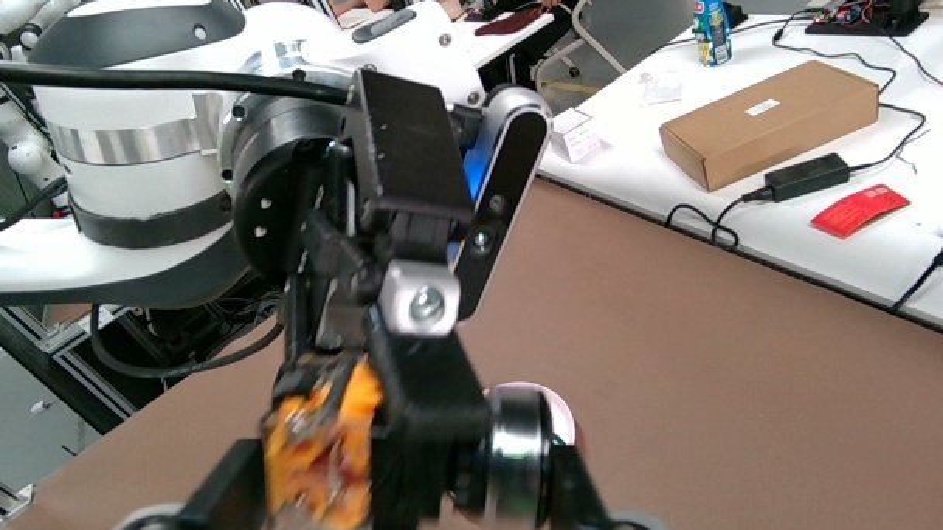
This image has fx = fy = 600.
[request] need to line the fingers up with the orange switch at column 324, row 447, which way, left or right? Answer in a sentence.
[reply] In this image, the orange switch at column 324, row 447 sits on the gripper's left.
